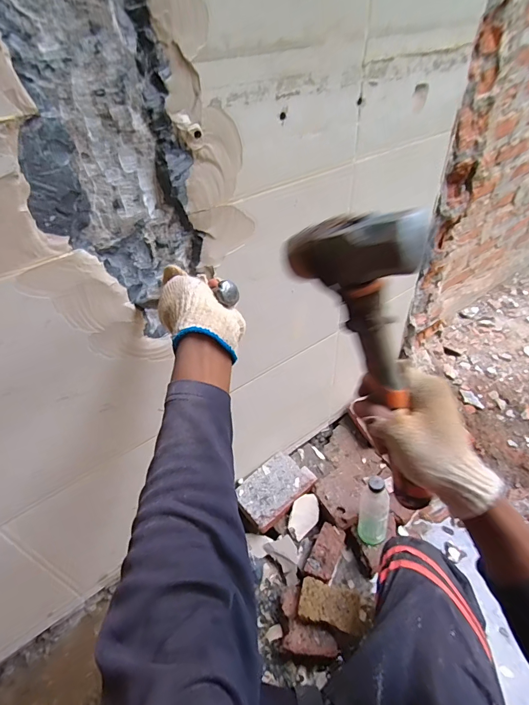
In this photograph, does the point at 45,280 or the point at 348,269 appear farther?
the point at 45,280

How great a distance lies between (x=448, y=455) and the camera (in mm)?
299

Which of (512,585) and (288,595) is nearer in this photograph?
(512,585)

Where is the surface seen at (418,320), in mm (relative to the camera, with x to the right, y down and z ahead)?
(400, -83, 983)

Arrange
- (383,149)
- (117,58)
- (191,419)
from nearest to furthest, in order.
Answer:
(191,419)
(117,58)
(383,149)

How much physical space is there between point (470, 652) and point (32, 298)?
67.9 cm

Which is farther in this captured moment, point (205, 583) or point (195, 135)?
point (195, 135)

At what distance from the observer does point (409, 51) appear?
525 millimetres

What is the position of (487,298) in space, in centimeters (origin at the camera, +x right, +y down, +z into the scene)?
(80.9, -19.6, 137.3)

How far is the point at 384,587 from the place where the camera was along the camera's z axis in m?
0.60

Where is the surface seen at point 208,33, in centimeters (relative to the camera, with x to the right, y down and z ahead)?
(-5.4, -31.2, 37.0)

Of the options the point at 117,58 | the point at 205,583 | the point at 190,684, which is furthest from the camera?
the point at 117,58

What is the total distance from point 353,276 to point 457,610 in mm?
537

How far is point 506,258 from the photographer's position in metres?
1.39

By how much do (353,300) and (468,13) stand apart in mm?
573

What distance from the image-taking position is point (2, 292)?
0.38m

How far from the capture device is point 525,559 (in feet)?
0.99

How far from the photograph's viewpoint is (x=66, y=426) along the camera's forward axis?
51.1 cm

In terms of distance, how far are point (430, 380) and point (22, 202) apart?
1.309 feet

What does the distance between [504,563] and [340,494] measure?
521mm

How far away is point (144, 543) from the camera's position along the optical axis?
10.32 inches

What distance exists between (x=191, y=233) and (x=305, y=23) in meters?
0.26

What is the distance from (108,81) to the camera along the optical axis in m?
0.35
